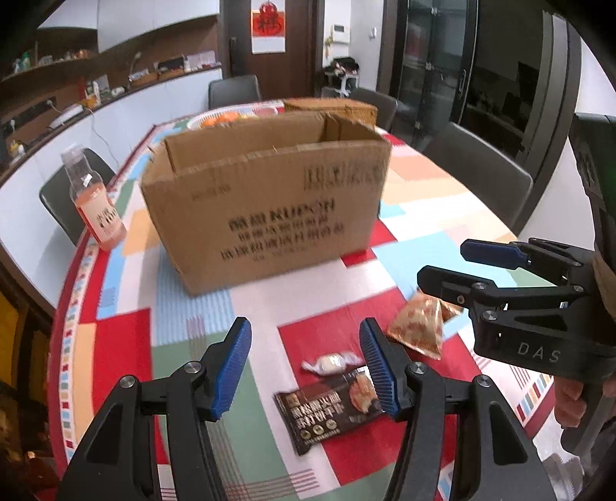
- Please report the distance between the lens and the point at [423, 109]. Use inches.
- 52.6 inches.
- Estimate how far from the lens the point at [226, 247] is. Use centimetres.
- 21.8 centimetres.
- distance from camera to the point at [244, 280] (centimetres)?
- 26.3 centimetres.
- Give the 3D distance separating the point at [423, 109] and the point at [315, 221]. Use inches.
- 70.3 inches.
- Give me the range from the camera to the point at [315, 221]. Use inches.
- 9.2 inches.
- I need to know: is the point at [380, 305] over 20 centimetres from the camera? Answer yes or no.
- Yes.
